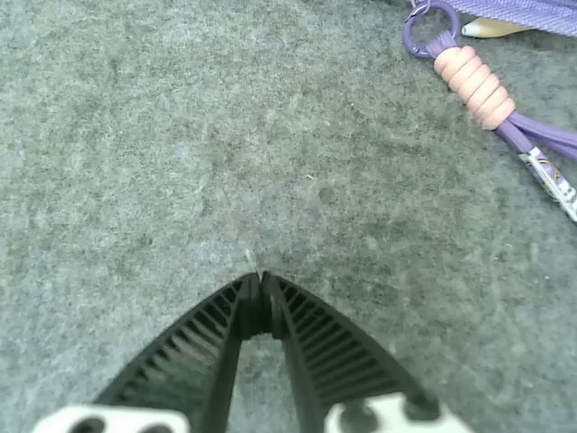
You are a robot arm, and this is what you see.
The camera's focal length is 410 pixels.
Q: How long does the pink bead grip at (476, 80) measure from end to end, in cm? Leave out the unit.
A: 4
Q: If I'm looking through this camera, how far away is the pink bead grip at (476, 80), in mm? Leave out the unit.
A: 172
